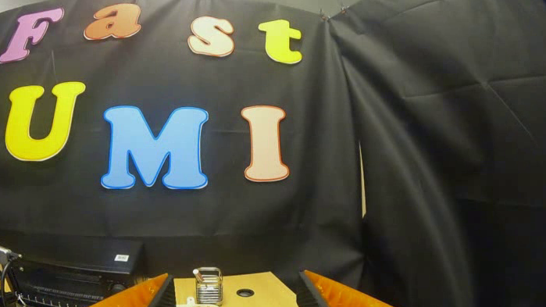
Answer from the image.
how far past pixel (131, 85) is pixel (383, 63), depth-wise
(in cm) 23.8
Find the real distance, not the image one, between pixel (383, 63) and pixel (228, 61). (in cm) 64.3
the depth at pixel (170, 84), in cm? 76.1
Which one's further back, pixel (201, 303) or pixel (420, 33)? pixel (420, 33)
